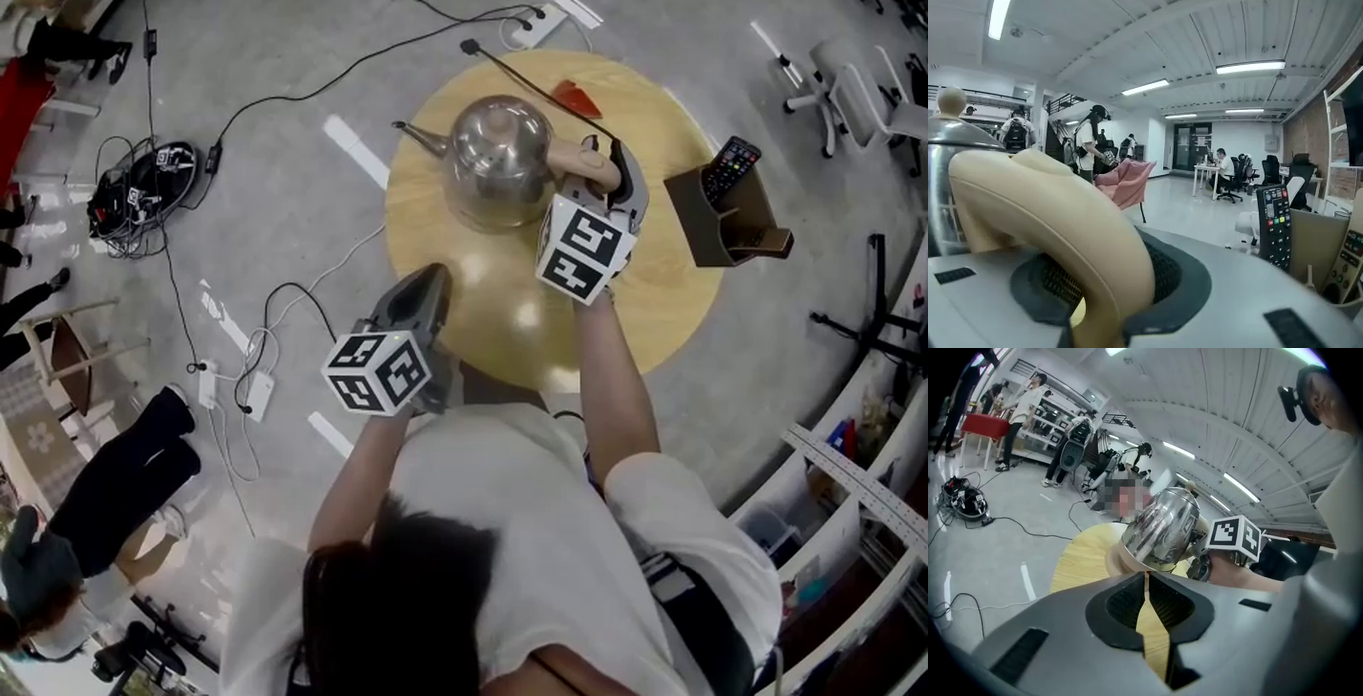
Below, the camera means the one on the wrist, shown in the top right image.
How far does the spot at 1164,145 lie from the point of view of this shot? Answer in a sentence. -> The range from the camera to the spot at 1164,145 is 5.12 meters.
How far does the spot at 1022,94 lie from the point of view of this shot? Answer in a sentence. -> The range from the camera to the spot at 1022,94 is 2.90 meters.
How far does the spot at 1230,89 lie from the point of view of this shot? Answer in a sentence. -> The range from the camera to the spot at 1230,89 is 3.53 meters.
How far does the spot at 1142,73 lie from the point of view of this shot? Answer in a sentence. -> The range from the camera to the spot at 1142,73 is 3.02 meters.
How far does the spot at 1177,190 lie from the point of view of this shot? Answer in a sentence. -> The range from the camera to the spot at 1177,190 is 3.95 meters.
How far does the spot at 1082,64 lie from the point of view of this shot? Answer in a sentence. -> The range from the camera to the spot at 1082,64 is 2.25 meters.
